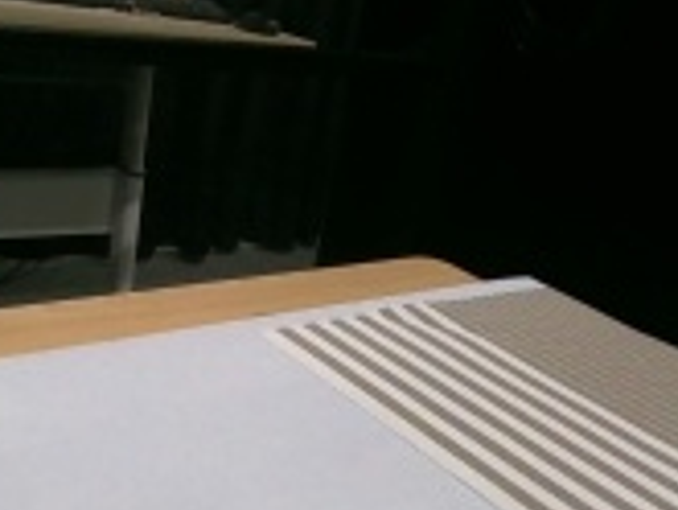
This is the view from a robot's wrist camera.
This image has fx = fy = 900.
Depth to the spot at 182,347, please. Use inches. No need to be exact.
21 in or so.

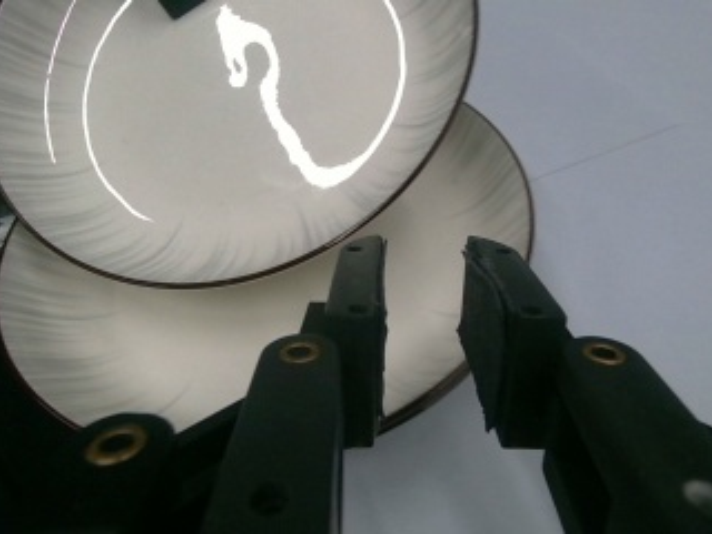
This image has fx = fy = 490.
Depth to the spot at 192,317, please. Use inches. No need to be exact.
7 in or so.

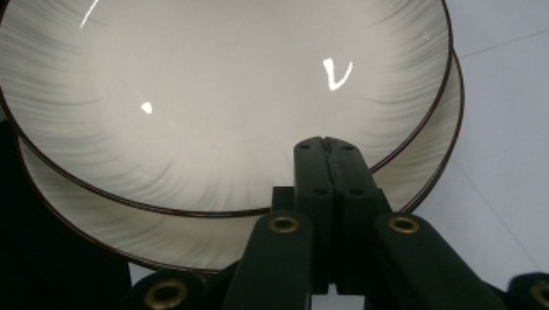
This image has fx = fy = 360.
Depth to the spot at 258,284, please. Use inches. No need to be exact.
2 in or so.

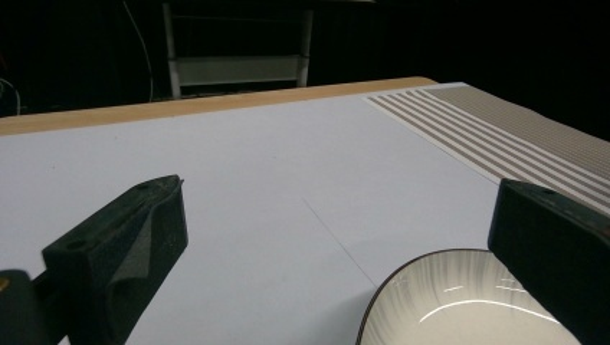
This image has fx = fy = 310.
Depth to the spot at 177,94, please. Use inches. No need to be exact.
64 in or so.

